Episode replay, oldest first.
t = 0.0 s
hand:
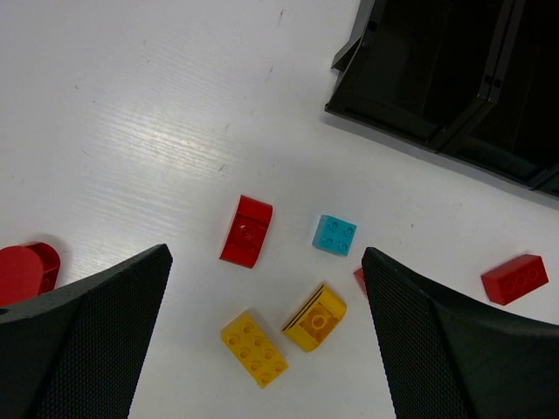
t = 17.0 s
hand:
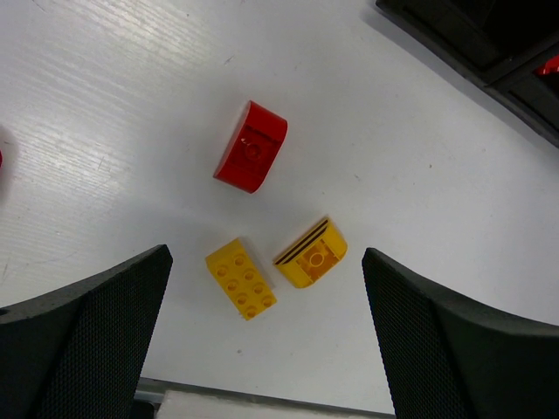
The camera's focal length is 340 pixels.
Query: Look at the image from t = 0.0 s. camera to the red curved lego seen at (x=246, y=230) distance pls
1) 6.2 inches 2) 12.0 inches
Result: 2
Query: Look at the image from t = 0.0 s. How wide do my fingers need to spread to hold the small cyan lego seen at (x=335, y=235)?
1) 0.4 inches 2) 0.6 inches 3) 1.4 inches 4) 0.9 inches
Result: 3
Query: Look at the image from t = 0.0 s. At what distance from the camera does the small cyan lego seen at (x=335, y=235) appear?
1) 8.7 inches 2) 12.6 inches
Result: 2
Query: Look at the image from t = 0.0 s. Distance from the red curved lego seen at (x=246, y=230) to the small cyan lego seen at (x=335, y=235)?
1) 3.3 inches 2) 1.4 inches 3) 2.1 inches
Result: 1
